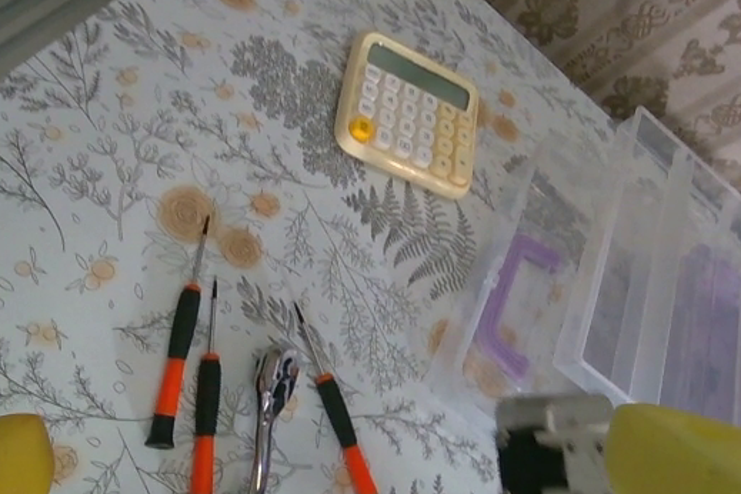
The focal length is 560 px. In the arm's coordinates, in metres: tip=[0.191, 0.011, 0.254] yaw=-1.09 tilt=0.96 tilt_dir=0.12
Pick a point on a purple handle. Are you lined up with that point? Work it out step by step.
Purple handle: at (527, 247)
Going straight down, the gripper lands at: (119, 470)
Gap right in the image ≈ 0.321 m
Gap up in the image ≈ 0.182 m
Image right, in the arm's axes = (cos(yaw), sin(yaw)) = (cos(-1.09), sin(-1.09)) = (0.462, -0.887)
Image up, in the arm's axes = (-sin(yaw), cos(yaw)) = (0.887, 0.462)
Move = gap right * image right + gap up * image up = 0.321 * (0.462, -0.887) + 0.182 * (0.887, 0.462) = (0.310, -0.201) m
Target = tip + move = (0.191, 0.011) + (0.310, -0.201) = (0.501, -0.190) m
Distance to move = sqrt(0.310^2 + (-0.201)^2) = 0.369 m
Lined up (within 0.02 m)? 0.369 >= 0.02, so no
